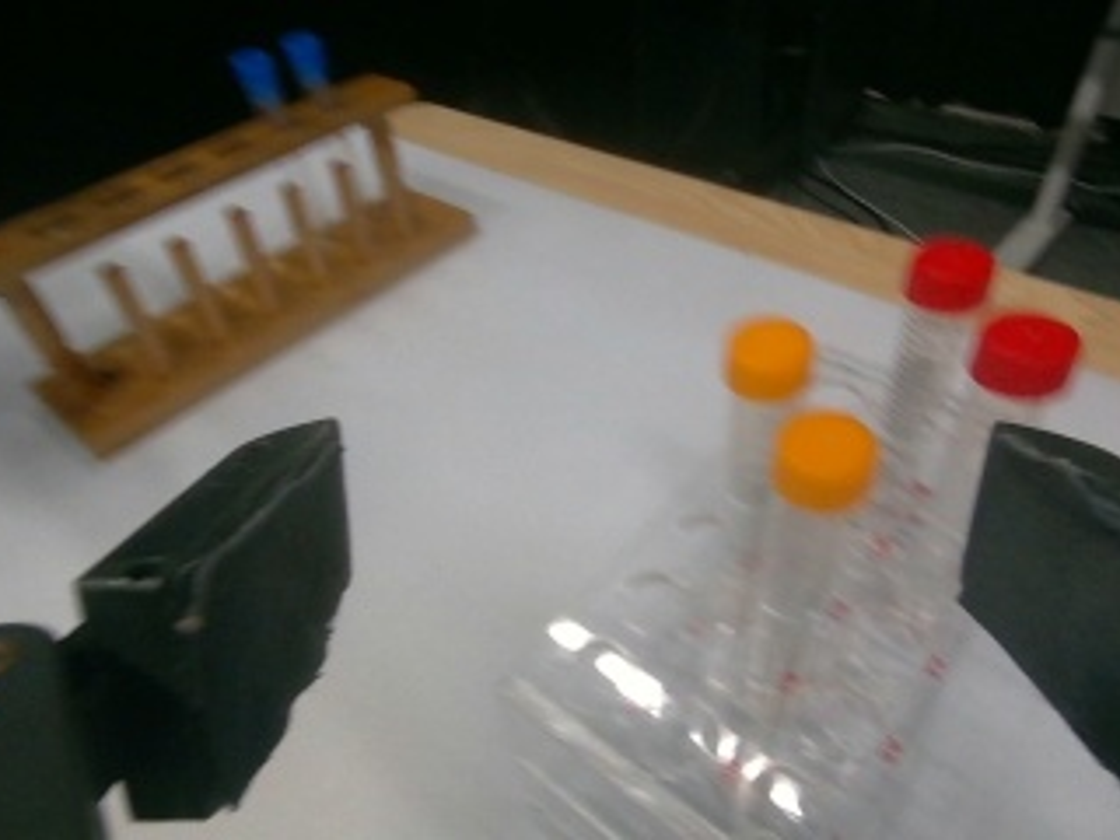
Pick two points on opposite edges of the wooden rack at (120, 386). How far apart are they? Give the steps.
True size: about 10.6 cm
Edges: (163, 159), (257, 363)
Size in the image = sqrt((257 - 163)^2 + (363 - 159)^2) = 225 px
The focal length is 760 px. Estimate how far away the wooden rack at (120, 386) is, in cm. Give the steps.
Distance from the camera = focal length * true size / size in the image = 760 * 10.6 / 225 = 35.8 cm
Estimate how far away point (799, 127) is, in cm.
164.1
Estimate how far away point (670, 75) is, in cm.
150.8
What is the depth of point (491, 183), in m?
0.517
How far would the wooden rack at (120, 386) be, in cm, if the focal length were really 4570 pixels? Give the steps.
Distance from the camera = focal length * true size / size in the image = 4570 * 10.6 / 225 = 215.3 cm
